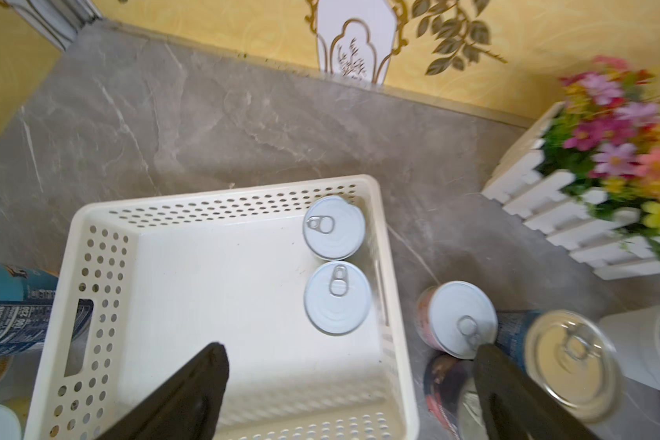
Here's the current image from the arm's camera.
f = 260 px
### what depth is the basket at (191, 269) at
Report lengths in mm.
344 mm

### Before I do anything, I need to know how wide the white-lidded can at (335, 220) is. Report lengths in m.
0.073 m

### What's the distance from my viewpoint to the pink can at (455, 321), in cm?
28.4 cm

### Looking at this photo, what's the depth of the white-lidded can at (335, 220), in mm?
312 mm

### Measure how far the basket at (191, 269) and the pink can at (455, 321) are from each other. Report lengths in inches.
12.9 in

